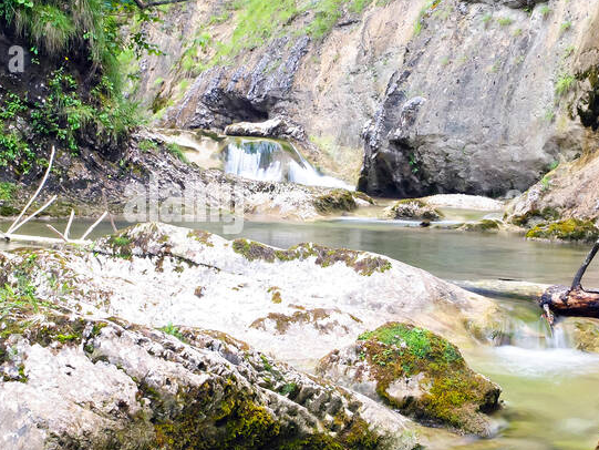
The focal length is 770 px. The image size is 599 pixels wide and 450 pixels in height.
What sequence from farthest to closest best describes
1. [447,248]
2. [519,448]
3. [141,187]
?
[141,187] > [447,248] > [519,448]

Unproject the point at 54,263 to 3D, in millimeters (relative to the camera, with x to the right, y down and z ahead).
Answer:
(-2029, 317, 6187)

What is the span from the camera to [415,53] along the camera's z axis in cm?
1870

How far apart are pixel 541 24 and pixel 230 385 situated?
14.6 meters

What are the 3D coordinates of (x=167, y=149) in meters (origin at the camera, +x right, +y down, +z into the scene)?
(-2.74, -1.56, 15.81)

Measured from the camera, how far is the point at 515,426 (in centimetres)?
484

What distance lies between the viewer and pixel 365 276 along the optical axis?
659cm

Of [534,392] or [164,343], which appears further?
[534,392]

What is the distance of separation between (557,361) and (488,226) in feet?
24.8

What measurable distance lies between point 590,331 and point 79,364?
452 cm

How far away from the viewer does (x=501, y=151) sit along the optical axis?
52.5 feet

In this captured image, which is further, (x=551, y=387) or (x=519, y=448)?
(x=551, y=387)

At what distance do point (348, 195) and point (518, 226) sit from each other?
14.6 ft

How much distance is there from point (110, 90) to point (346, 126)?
30.9 feet

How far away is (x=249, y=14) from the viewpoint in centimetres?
2789

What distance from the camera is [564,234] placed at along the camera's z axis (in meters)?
12.0

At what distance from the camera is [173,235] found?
270 inches

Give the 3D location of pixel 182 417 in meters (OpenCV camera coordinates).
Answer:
(-0.50, 0.81, 3.20)

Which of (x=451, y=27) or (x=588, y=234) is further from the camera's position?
(x=451, y=27)

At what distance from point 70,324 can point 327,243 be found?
875cm

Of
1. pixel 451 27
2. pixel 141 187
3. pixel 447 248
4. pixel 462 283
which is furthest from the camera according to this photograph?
pixel 451 27

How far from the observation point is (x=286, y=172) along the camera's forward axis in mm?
20667

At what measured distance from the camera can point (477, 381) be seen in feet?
16.4
